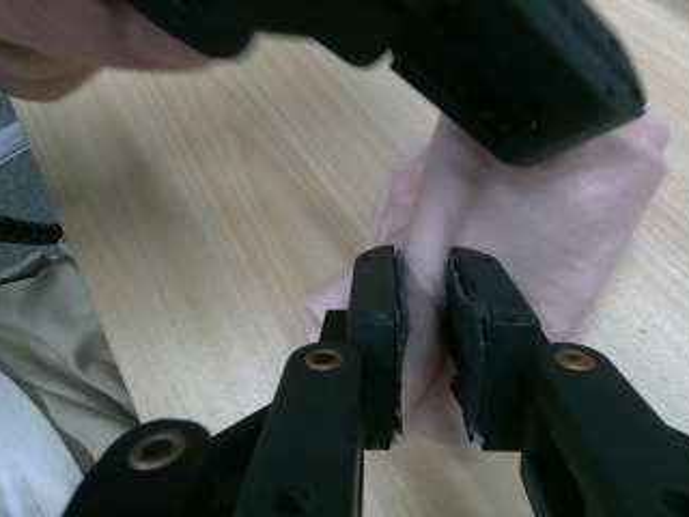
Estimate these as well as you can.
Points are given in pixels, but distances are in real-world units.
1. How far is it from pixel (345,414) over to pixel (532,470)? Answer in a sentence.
I'd say 2.9 cm.
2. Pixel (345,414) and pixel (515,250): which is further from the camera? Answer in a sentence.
It would be pixel (515,250).
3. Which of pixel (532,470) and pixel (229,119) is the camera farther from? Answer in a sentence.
It would be pixel (229,119).
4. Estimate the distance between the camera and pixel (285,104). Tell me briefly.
Close to 16.5 cm.
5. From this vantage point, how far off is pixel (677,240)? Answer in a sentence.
It's 11.7 cm away.
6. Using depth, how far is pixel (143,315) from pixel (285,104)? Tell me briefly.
Roughly 8.4 cm in a straight line.
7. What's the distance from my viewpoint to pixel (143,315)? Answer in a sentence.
It's 14.3 cm away.
